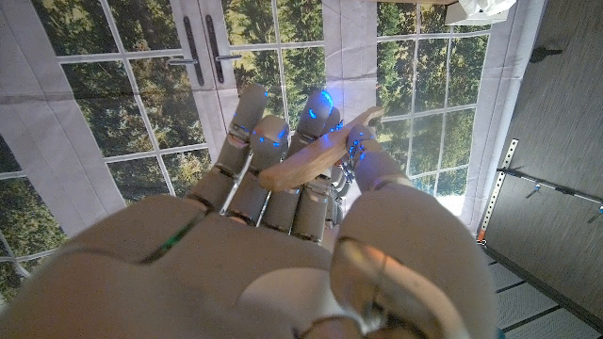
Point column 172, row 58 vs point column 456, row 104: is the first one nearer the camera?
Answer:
yes
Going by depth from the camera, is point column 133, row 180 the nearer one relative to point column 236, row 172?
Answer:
no
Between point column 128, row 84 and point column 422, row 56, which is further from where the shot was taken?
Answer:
point column 422, row 56
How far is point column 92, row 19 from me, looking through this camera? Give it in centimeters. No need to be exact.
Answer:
41
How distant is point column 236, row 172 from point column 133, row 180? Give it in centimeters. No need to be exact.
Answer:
58
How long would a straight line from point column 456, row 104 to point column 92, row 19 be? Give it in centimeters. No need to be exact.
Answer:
96
